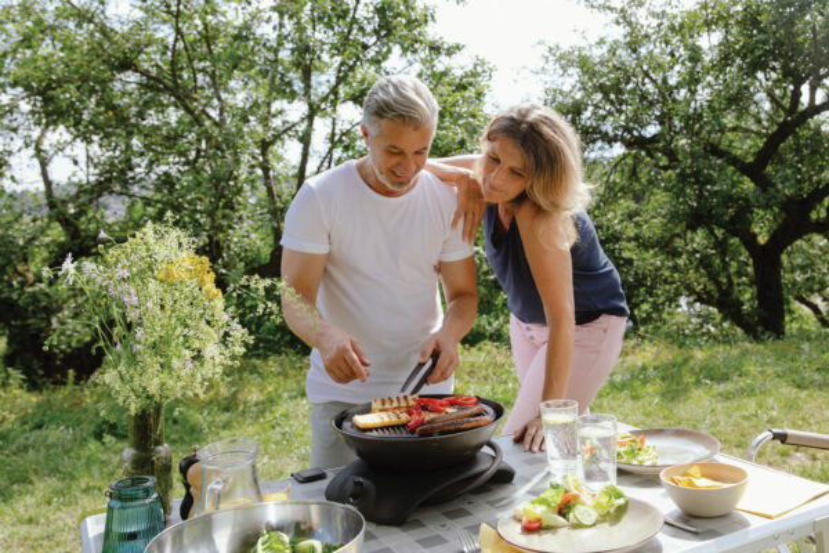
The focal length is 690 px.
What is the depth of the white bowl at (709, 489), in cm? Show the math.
Endpoints: (660, 479), (748, 479)
Physical span: about 18.0 cm
Apparent span = 748 - 660 = 88 px
Distance = focal length * physical span / apparent span = 690 * 18.0 / 88 = 141.1 cm
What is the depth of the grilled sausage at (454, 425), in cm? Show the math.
Endpoints: (416, 433), (492, 419)
Physical span: about 16.3 cm
Apparent span = sqrt((492 - 416)^2 + (433 - 419)^2) = 77 px
Distance = focal length * physical span / apparent span = 690 * 16.3 / 77 = 146.1 cm
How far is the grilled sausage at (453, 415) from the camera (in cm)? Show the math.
Endpoints: (426, 421), (485, 408)
Physical span: about 13.2 cm
Apparent span = sqrt((485 - 426)^2 + (421 - 408)^2) = 60 px
Distance = focal length * physical span / apparent span = 690 * 13.2 / 60 = 151.8 cm
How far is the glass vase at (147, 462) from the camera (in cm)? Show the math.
Endpoints: (163, 407), (163, 510)
Physical span: about 20.5 cm
Apparent span = 510 - 407 = 103 px
Distance = focal length * physical span / apparent span = 690 * 20.5 / 103 = 137.3 cm
